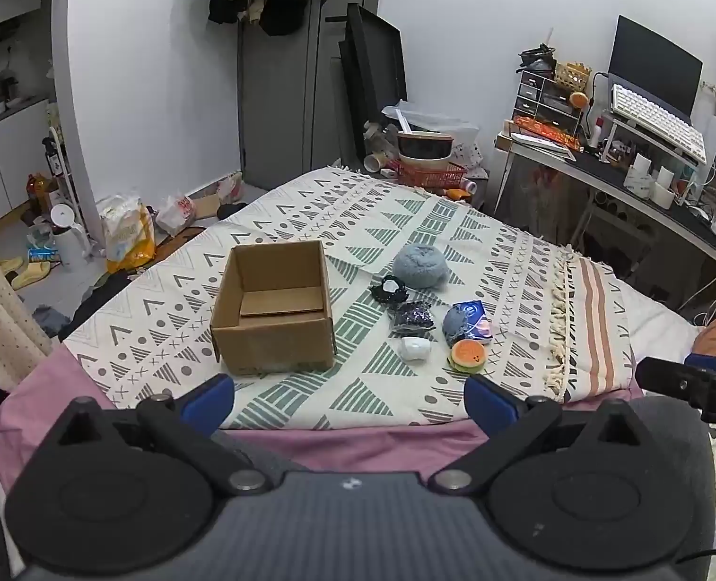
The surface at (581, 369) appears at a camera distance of 0.495m.
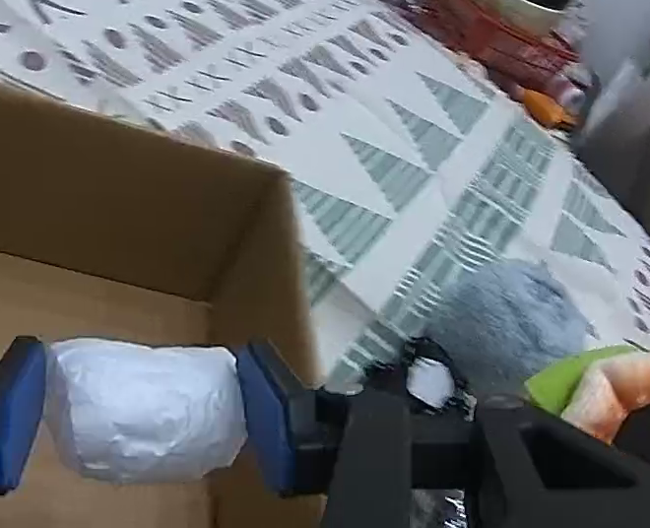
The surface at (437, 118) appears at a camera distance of 0.634m.
